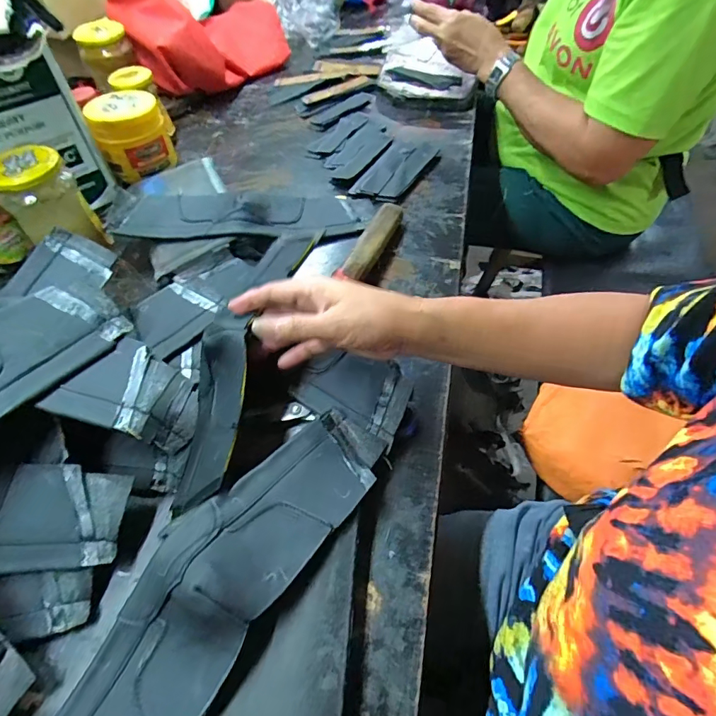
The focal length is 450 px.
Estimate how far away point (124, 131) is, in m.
0.606
